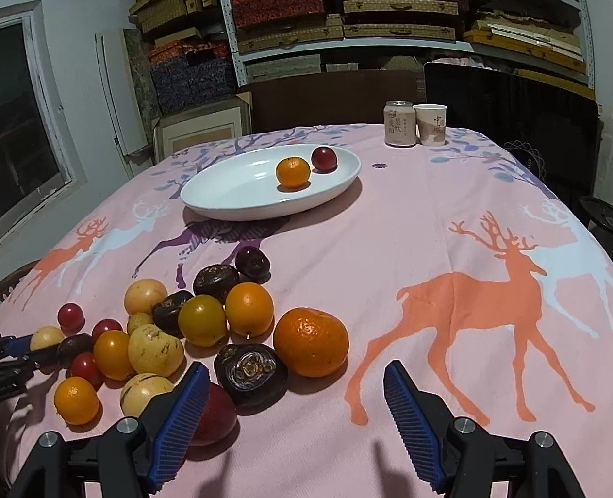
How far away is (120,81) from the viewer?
1279 millimetres

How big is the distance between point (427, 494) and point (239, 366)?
0.13m

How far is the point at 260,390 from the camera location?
0.516 feet

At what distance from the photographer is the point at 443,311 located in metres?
0.20

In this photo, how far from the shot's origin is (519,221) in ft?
0.97

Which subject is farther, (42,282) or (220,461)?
(42,282)

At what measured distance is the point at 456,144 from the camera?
21.39 inches

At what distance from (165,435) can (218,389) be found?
0.283ft

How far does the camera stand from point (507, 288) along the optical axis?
214mm

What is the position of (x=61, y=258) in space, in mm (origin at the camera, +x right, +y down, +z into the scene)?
(-398, 0, 367)

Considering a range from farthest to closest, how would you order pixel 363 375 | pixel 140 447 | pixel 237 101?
1. pixel 237 101
2. pixel 363 375
3. pixel 140 447

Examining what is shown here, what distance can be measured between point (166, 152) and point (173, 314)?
5.473ft

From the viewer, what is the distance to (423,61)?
1.20 meters

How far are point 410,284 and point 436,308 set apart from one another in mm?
33

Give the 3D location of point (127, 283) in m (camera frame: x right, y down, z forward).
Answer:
(-0.201, 0.034, 0.292)

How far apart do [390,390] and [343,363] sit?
8.1 centimetres

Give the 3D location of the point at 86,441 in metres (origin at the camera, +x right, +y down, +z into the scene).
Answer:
(-0.064, 0.053, 0.055)

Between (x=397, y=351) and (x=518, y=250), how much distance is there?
7.48 inches

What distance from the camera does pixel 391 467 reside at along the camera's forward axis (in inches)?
4.63

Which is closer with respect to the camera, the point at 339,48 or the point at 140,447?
the point at 140,447

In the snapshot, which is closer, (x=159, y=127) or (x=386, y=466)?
(x=386, y=466)

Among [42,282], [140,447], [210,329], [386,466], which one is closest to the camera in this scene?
[140,447]

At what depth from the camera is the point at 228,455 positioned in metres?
0.13
